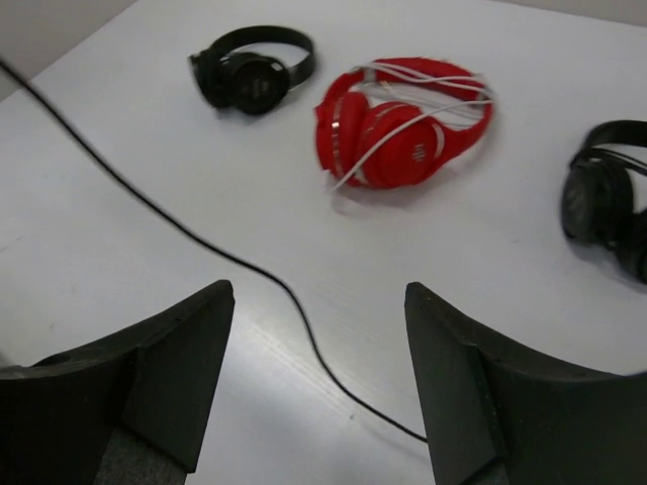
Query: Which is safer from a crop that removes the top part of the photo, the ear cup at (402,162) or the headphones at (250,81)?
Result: the ear cup
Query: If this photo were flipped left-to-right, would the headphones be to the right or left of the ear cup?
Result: right
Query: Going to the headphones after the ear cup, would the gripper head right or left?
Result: left
